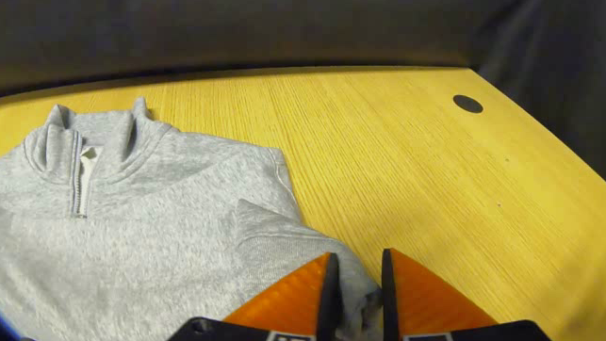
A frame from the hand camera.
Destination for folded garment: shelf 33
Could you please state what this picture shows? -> A grey zip-neck sweatshirt lies on a yellow wood-grain table, with the orange and black fingers of a gripper at the bottom edge.
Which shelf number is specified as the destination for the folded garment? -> Shelf 33
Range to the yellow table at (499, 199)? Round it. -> 10 inches
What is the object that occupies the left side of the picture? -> A grey zip-neck sweatshirt
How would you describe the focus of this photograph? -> The image is somewhat soft, with little fine detail visible.
